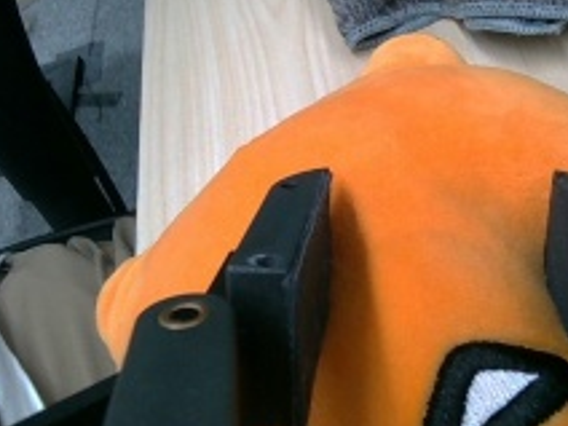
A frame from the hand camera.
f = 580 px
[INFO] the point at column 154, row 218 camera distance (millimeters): 234
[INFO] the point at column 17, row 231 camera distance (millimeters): 1227
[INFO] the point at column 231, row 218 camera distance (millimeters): 115
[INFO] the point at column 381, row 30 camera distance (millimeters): 239
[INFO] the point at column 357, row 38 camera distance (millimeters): 236
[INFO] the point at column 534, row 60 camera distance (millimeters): 214
